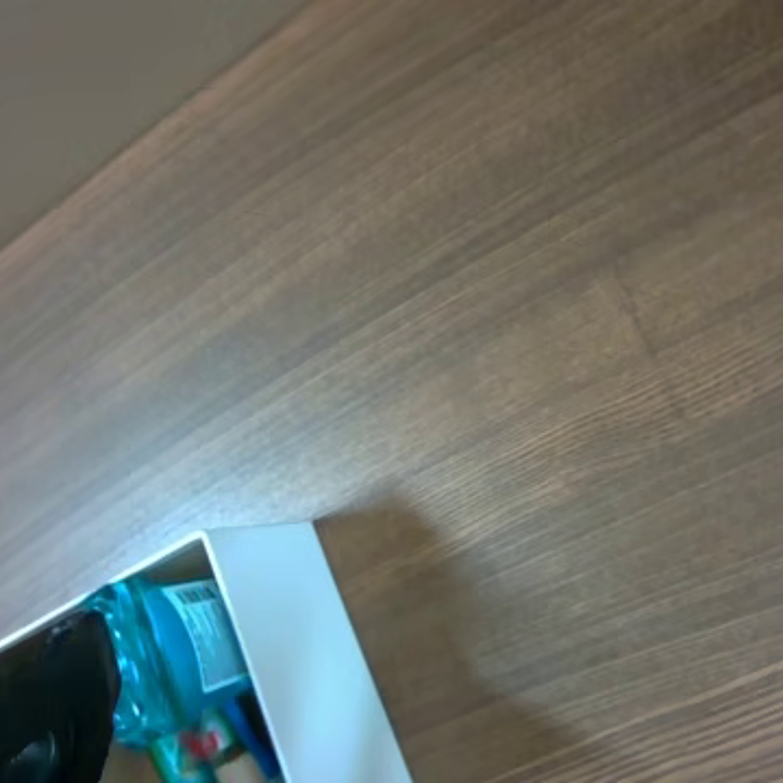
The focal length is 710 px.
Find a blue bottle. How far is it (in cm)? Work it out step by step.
Location: (181, 664)
Endpoints: (139, 578), (187, 724)
Apparent size = √((187 − 139)² + (724 − 578)²) = 154 px
True size ≈ 7.5 cm
Distance = focal length × true size ÷ apparent size = 710 × 7.5 ÷ 154 = 34.6 cm
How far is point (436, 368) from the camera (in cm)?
42.7
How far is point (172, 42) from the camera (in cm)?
47.3
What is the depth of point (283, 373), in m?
0.46
